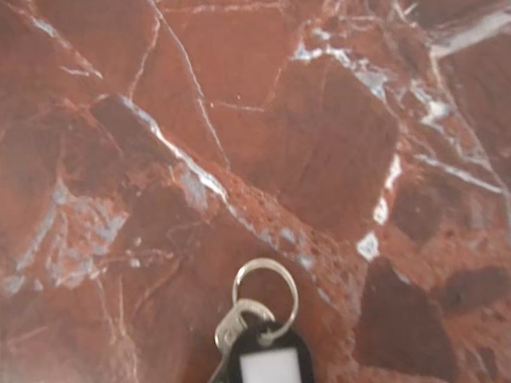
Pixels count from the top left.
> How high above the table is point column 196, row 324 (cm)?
0.0cm
